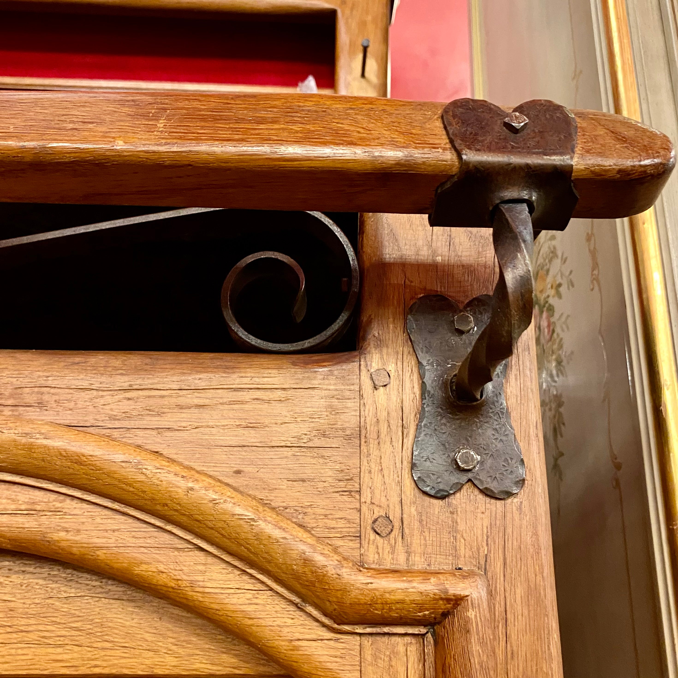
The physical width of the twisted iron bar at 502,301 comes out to 22 mm.
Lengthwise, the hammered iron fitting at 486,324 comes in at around 225 mm.
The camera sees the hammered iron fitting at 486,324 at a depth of 632 mm.
